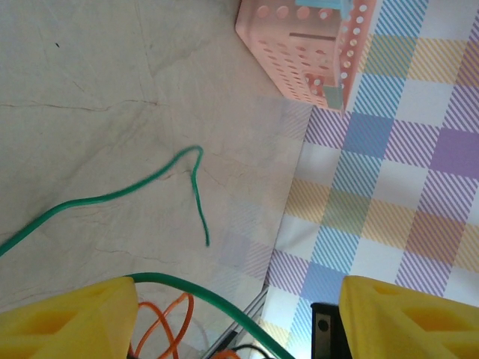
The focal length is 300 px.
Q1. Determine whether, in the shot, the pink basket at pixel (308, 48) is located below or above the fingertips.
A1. Above

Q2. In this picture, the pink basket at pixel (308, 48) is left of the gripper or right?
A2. right

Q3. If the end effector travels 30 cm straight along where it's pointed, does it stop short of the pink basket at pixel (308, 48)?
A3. No

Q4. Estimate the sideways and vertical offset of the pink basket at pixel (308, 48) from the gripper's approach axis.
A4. Right 5.3 cm, then up 6.5 cm

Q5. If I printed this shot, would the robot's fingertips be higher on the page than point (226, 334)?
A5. Yes

